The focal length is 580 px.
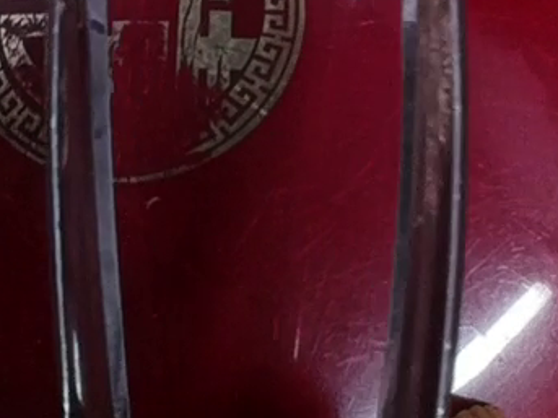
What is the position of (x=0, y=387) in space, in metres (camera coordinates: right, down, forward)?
(-0.054, 0.035, 0.100)

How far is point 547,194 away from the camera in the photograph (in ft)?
0.380

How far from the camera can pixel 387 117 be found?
0.111 m

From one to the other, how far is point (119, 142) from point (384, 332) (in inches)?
2.47

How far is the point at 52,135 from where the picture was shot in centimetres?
10.2

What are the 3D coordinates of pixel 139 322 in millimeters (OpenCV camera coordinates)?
(-26, 21, 104)

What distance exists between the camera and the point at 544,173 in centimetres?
11.6

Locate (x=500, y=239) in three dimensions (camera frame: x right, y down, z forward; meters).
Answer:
(0.046, 0.006, 0.114)

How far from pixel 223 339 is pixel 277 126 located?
0.136ft

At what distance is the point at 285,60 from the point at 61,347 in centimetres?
6.9

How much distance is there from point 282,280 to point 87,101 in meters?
0.050

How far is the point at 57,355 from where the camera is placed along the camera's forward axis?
0.102 meters

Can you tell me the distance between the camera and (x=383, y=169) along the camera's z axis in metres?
0.111

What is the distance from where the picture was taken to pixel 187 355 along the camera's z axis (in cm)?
10.5

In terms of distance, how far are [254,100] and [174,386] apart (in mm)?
57

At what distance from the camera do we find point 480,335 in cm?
11.3

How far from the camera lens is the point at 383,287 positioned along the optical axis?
0.362 ft

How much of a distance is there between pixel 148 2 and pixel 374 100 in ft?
0.158
